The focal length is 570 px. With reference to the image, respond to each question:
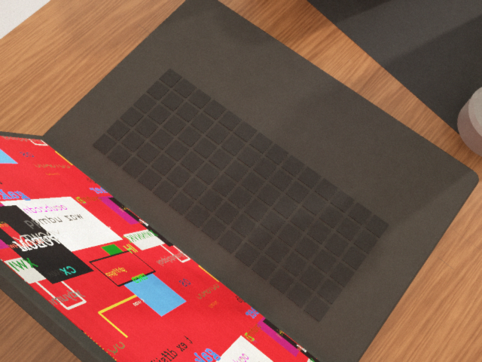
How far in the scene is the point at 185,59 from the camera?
1.898ft

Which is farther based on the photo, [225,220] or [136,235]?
[225,220]

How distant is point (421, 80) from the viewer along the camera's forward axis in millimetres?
595

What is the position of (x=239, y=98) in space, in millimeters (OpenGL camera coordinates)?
(-2, 82, -564)

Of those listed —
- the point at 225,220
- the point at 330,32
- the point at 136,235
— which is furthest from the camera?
the point at 330,32

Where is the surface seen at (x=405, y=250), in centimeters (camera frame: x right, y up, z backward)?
(14.8, -6.2, -51.1)

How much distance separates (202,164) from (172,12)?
0.589 ft

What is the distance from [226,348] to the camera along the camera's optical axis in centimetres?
38.0

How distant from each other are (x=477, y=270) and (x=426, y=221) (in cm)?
6.4

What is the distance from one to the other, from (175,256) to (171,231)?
0.041m

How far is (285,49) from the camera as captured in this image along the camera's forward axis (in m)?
0.589

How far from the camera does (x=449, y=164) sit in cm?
54.6

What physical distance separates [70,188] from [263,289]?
0.183m

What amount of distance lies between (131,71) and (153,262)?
224mm

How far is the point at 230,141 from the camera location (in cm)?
54.4

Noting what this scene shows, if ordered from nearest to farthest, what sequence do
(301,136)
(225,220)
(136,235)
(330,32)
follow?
(136,235) < (225,220) < (301,136) < (330,32)

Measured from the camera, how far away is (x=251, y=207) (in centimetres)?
51.9

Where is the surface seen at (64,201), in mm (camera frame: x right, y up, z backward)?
(-134, -16, -432)

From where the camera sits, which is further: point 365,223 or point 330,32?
point 330,32

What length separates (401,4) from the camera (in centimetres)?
63.2

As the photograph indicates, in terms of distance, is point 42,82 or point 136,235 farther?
point 42,82

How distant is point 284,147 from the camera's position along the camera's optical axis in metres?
0.545

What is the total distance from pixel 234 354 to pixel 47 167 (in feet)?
0.735
